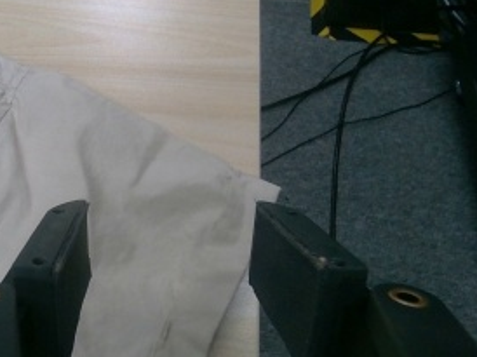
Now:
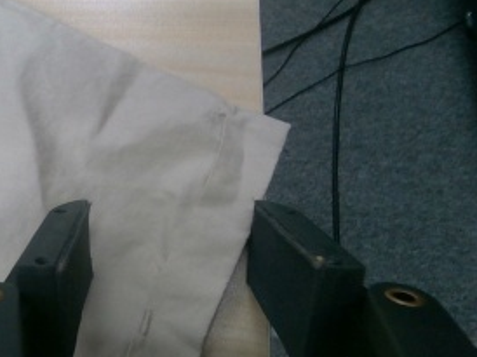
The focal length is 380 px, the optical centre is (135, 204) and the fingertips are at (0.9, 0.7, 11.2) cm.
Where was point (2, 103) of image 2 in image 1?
[62, 156]
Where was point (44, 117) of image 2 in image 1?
[94, 170]
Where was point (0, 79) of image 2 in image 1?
[61, 138]
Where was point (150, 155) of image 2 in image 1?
[173, 204]
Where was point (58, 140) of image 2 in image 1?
[104, 188]
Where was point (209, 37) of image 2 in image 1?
[220, 114]
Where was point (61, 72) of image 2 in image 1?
[109, 137]
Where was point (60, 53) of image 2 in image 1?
[108, 123]
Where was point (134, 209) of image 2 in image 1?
[160, 244]
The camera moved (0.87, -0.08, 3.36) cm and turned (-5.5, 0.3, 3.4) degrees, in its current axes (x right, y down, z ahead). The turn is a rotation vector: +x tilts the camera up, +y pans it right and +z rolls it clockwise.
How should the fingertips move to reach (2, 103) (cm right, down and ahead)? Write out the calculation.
In image 1: (62, 156)
Lens distortion: small
Without the rotation = (62, 156) rotated by (5.5, -0.3, -3.4) degrees = (55, 123)
Shift in x = 55 - 2 = 53 px
Pixels from centre = 55 - 135 = -80 px
Depth = (focal length · move right - pixels from centre · move ahead) / shift = (380 · 0.87 - (-80) · 3.36) / 53 = (330.6 - (-268.8)) / 53 = 599.4 / 53 = 11.3 cm
Right of the camera = (x - centre x) · depth / focal length = (2 - 135) · 11.3 / 380 = -4.0 cm
Down from the camera = (y - centre y) · depth / focal length = (103 - 204) · 11.3 / 380 = -3.0 cm
Offset = (right, down, depth) - fingertips = (-4.0, -3.0, 11.3) - (0.9, 0.7, 11.2) = (-4.9, -3.7, 0.1) cm
Between the fingers? no
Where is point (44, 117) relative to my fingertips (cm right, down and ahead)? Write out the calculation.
In image 1: (94, 170)
Lens distortion: small
Without the rotation = (94, 170) rotated by (5.5, -0.3, -3.4) degrees = (88, 135)
Shift in x = 88 - 44 = 44 px
Pixels from centre = 88 - 135 = -47 px
Depth = (focal length · move right - pixels from centre · move ahead) / shift = (380 · 0.87 - (-47) · 3.36) / 44 = (330.6 - (-157.92)) / 44 = 488.52 / 44 = 11.1 cm
Right of the camera = (x - centre x) · depth / focal length = (44 - 135) · 11.1 / 380 = -2.7 cm
Down from the camera = (y - centre y) · depth / focal length = (117 - 204) · 11.1 / 380 = -2.5 cm
Offset = (right, down, depth) - fingertips = (-2.7, -2.5, 11.1) - (0.9, 0.7, 11.2) = (-3.6, -3.2, -0.1) cm
Between the fingers? no
